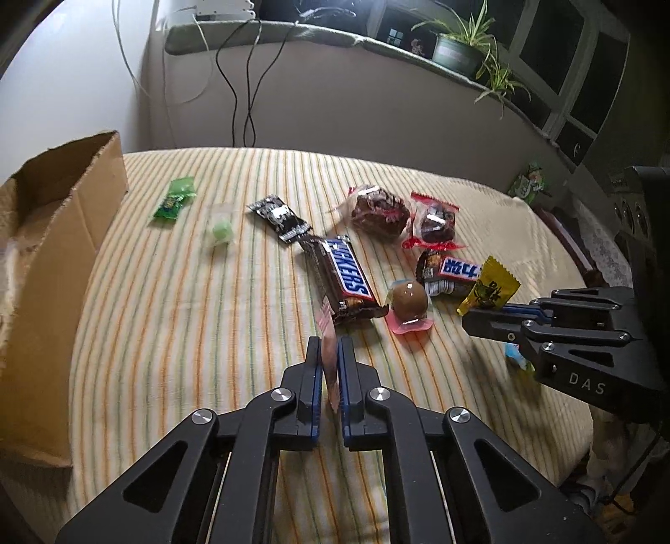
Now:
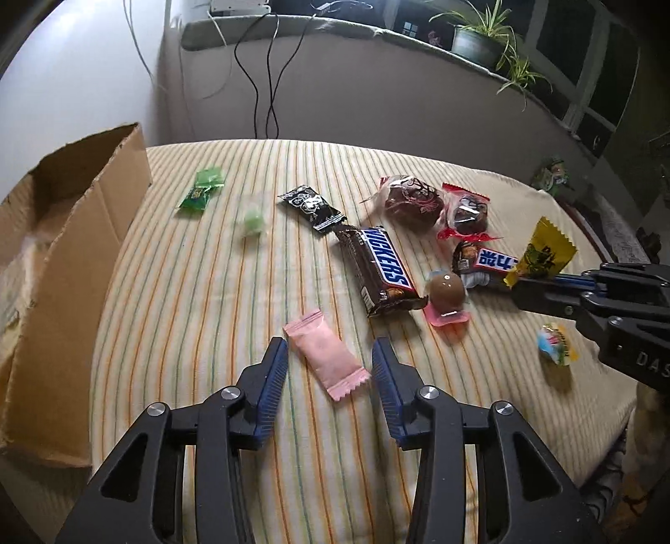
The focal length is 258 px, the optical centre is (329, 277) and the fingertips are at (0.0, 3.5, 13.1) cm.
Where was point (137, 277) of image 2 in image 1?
[112, 286]
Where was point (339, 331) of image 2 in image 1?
[300, 339]
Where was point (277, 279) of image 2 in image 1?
[242, 289]
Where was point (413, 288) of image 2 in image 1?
[374, 298]
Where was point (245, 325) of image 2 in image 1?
[211, 334]
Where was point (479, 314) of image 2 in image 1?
[443, 322]
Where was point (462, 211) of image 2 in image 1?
[429, 221]
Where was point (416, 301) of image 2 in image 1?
[376, 309]
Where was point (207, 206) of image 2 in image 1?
[179, 216]
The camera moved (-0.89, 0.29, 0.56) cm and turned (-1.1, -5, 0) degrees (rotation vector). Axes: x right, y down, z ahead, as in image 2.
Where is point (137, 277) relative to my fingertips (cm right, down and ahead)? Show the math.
Match in image 1: (112, 286)
Lens distortion: too large to triangulate
Depth by eye ≈ 13.2 cm
Right of the camera ≈ -12.3 cm
Down from the camera ≈ 0.0 cm
From the fingertips = (right, down, depth) - fingertips = (-12.3, 0.0, 13.2) - (0.0, 3.5, 13.1) = (-12.3, -3.5, 0.1) cm
Between the fingers? no
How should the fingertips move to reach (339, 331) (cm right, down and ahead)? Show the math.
Match in image 1: (300, 339)
Lens distortion: too large to triangulate
Depth by eye ≈ 13.6 cm
Right of the camera = (x - centre x) × depth / focal length = (339 - 329) × 13.6 / 258 = 0.5 cm
Down from the camera = (y - centre y) × depth / focal length = (331 - 277) × 13.6 / 258 = 2.8 cm
From the fingertips = (right, down, depth) - fingertips = (0.5, 2.8, 13.6) - (0.0, 3.5, 13.1) = (0.5, -0.7, 0.5) cm
Between the fingers? maybe
